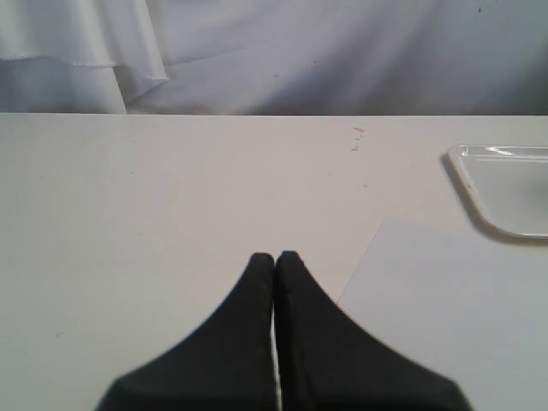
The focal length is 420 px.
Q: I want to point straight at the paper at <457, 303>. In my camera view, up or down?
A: The gripper should go down.
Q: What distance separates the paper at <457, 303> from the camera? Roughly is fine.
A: That's 0.35 metres.
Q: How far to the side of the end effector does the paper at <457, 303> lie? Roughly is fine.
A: Best guess: 0.15 metres to the right.
